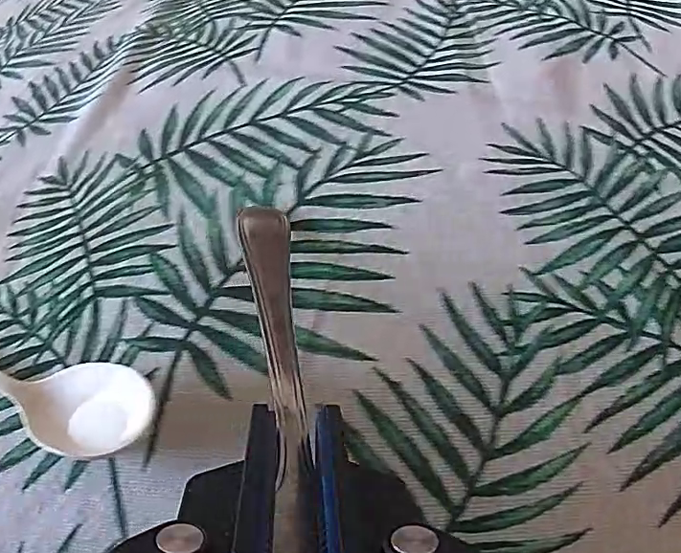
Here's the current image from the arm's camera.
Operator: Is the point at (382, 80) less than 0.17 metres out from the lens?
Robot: No
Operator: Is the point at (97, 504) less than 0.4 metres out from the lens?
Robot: Yes
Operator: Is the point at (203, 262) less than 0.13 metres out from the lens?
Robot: No
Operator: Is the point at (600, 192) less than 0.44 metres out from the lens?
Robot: Yes
